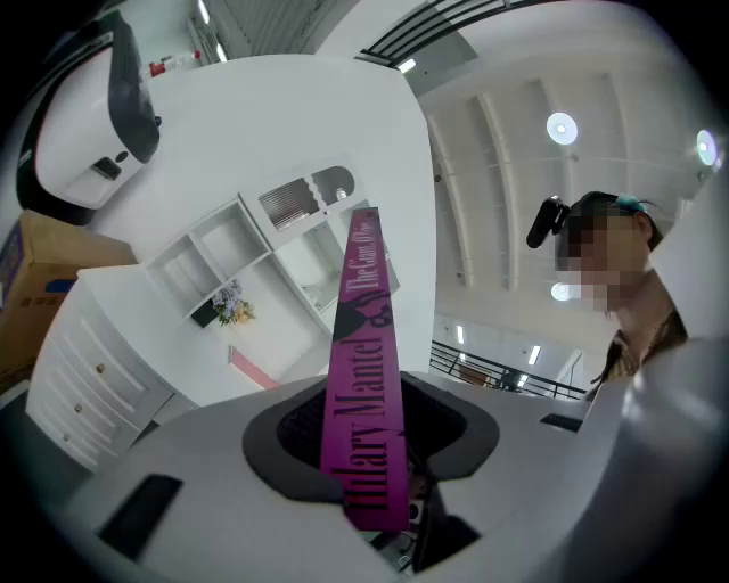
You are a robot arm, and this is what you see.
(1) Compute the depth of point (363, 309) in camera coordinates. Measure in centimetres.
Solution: About 9.9 centimetres.
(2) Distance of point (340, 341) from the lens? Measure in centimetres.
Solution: That's 8.9 centimetres.
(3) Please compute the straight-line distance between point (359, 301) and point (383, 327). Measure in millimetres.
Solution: Approximately 21 millimetres.
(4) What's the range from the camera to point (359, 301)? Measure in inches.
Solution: Point (359, 301) sits about 4.0 inches away.
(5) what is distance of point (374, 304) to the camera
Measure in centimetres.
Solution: About 10.0 centimetres from the camera.
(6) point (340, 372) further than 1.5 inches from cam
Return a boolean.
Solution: True
